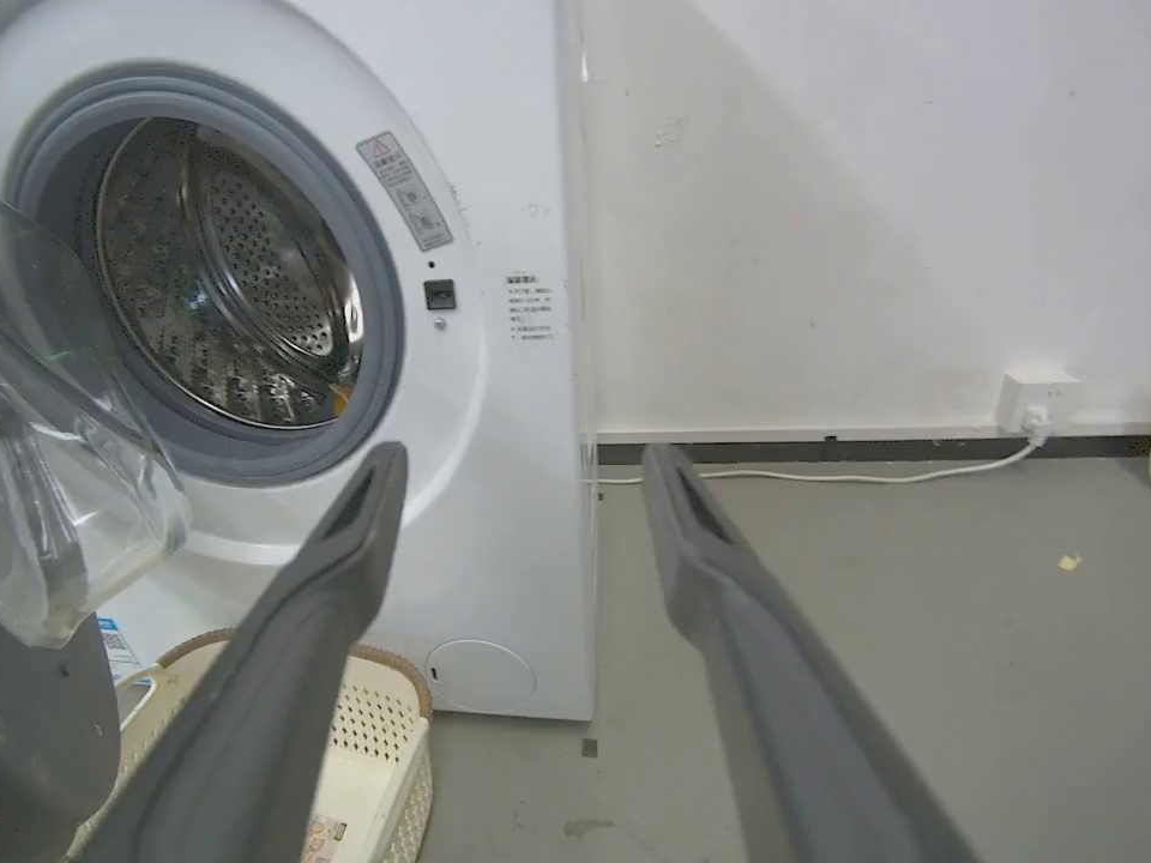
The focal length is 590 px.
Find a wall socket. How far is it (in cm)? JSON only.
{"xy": [1041, 387], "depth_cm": 89.3}
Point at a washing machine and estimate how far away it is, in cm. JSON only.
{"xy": [295, 160], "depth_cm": 40.4}
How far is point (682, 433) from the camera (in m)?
1.036
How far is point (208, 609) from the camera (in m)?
0.626
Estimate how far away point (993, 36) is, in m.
0.715
